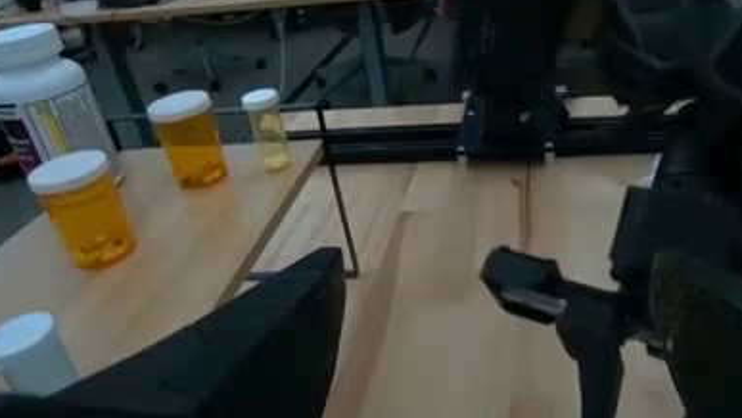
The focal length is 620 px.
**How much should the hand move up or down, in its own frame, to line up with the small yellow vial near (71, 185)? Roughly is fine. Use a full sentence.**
For the arm to point straight at the small yellow vial near (71, 185), its up/down shift in gripper coordinates is 0.08 m down.

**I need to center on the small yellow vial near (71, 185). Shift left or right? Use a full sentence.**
Relative to my fingers, the small yellow vial near (71, 185) is on my left.

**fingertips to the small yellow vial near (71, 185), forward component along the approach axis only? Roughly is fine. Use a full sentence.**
In the gripper's forward direction, the gap from the tips to the small yellow vial near (71, 185) measures 0.25 m.

